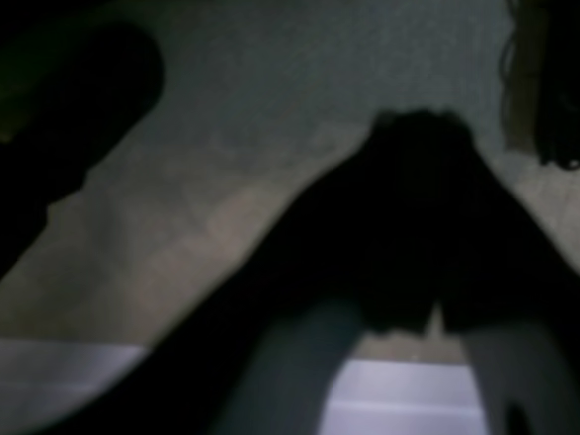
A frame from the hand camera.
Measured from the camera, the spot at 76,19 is 61.7 cm away.
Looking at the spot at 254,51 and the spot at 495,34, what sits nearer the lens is the spot at 495,34.
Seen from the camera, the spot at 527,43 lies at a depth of 49.0 cm.
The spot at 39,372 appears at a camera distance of 102.8 cm.
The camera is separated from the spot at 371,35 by 53.4 cm.
